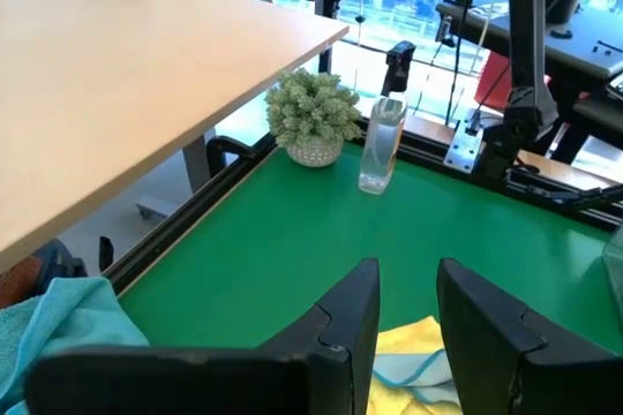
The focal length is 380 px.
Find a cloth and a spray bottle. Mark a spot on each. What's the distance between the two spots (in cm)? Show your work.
Cloth: pixel (412, 387), depth ≈ 34.0 cm
Spray bottle: pixel (391, 104), depth ≈ 49.6 cm
Gap in the image plane ≈ 30.4 cm
Depth gap = 49.6 - 34.0 = 15.6 cm
Distance = √(gap in the image plane² + depth gap²) = √(30.4² + 15.6²) = 34.2 cm
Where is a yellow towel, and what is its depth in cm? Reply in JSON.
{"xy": [414, 338], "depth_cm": 41.1}
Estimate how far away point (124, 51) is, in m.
0.79
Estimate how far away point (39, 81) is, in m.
0.65
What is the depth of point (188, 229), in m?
0.48
